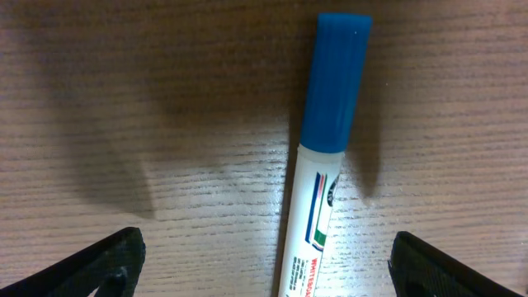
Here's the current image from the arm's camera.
Fingertips to the blue cap @ (343, 28): how far? A rough figure will do. Say it as you would aloud. Seven centimetres
